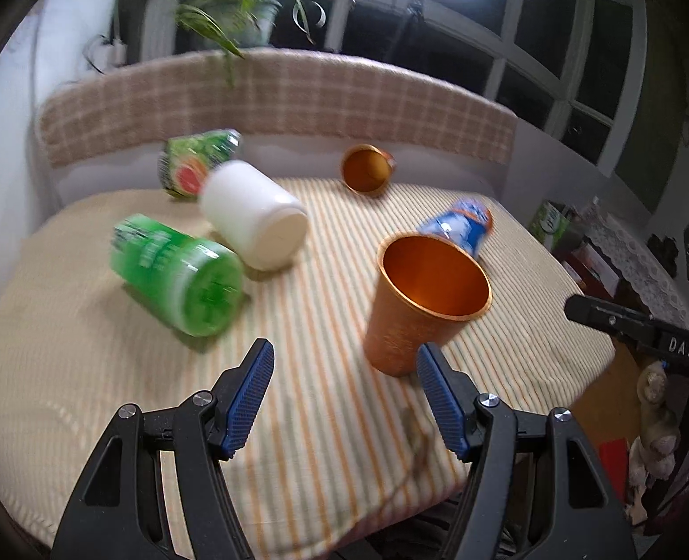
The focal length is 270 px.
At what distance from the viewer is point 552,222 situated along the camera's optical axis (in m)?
0.641

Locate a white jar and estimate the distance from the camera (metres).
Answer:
[256,215], 0.198 metres

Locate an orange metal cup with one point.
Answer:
[425,301]

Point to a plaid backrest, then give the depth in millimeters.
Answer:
(276, 101), 331 millimeters

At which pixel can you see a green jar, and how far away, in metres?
[183,275], 0.143 metres

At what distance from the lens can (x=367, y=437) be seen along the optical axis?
6.10 inches

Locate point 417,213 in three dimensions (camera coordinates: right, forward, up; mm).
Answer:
(107, 381, 96)

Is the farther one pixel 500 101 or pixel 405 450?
pixel 500 101

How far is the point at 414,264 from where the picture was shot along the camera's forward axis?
18.6 centimetres

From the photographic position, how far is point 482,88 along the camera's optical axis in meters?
1.083

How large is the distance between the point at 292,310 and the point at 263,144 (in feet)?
0.969

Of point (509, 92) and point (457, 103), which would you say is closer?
point (457, 103)

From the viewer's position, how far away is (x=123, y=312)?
0.176 meters

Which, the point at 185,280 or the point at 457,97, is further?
the point at 457,97

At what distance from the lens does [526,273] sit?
1.077 feet

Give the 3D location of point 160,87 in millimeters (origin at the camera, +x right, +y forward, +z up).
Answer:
(-262, 248, 272)

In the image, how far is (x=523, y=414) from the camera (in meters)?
0.069

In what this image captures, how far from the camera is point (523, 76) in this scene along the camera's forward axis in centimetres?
100.2

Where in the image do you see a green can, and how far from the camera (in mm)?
[196,164], 263 mm

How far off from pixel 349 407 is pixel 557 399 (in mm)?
208

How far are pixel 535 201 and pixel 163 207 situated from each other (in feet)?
2.954
